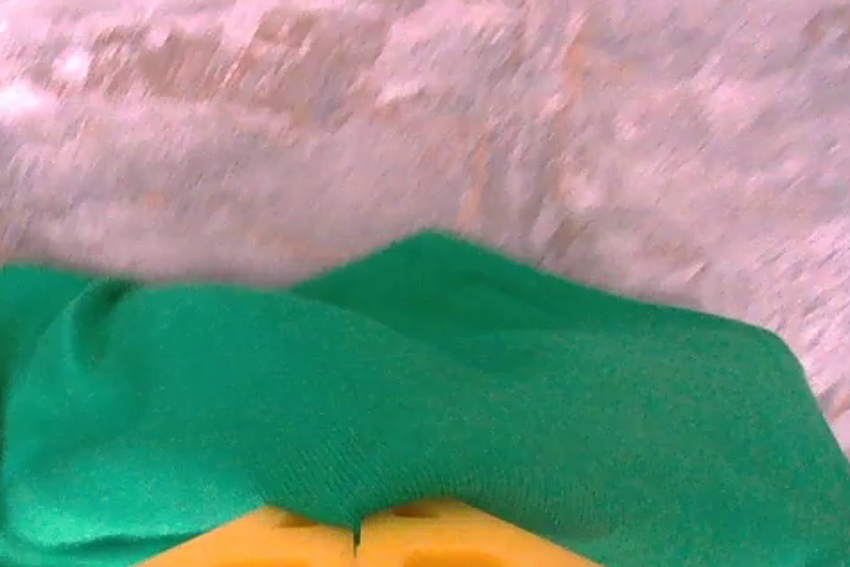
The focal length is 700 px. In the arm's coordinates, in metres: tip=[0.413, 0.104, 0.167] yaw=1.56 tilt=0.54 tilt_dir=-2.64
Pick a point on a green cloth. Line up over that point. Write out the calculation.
Green cloth: at (42, 427)
Where the gripper would land: (480, 361)
Offset right in the picture ≈ -0.142 m
Offset up in the picture ≈ -0.020 m
Picture right, in the arm's axes = (cos(yaw), sin(yaw)) = (cos(1.56), sin(1.56)) = (0.011, 1.000)
Picture up, in the arm's axes = (-sin(yaw), cos(yaw)) = (-1.000, 0.011)
Move = offset right × picture right + offset up × picture up = -0.142 × (0.011, 1.000) + (-0.020) × (-1.000, 0.011) = (0.018, -0.142) m
Target = tip + move = (0.413, 0.104) + (0.018, -0.142) = (0.431, -0.038) m
Length of the move = √(0.018² + (-0.142)²) = 0.143 m
Already lined up (within 0.02 m)? 0.143 ≥ 0.02, so no
